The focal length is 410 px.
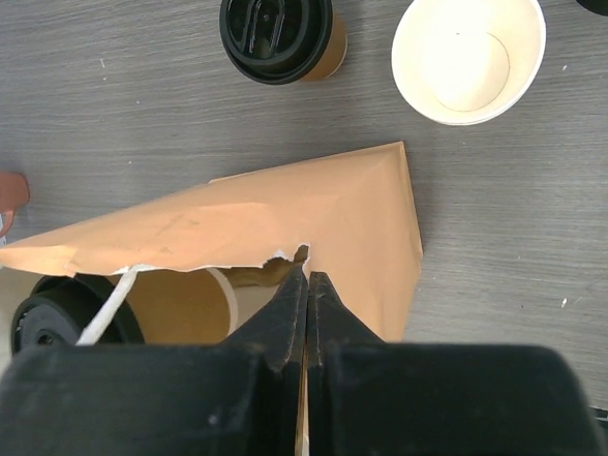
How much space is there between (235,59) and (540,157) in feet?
0.850

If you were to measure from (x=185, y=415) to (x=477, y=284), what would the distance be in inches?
14.91

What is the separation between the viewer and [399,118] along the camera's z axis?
36.7 cm

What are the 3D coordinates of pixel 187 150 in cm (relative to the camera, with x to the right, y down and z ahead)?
(-13.2, -8.8, 46.4)

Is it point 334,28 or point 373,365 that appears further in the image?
point 334,28

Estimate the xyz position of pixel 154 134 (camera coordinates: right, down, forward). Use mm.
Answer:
(-174, -109, 478)

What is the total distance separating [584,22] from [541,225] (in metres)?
0.159

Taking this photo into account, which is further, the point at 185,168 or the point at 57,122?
the point at 57,122

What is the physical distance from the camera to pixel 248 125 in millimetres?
429

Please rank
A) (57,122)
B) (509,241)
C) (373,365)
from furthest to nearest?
(57,122) > (509,241) > (373,365)

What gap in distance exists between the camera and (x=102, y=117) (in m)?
0.504

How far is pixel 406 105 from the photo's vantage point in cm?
36.3

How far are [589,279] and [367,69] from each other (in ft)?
0.871

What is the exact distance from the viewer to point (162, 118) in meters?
0.469

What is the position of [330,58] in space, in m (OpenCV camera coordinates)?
(0.022, -0.139, 0.332)

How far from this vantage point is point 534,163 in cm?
33.1

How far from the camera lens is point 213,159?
45.3 cm

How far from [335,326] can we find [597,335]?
353 mm

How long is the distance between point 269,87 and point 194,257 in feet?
0.994

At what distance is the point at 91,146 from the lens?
520 millimetres

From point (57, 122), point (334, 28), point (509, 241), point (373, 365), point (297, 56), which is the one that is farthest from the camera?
point (57, 122)

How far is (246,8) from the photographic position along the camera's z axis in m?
0.296

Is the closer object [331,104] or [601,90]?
[601,90]
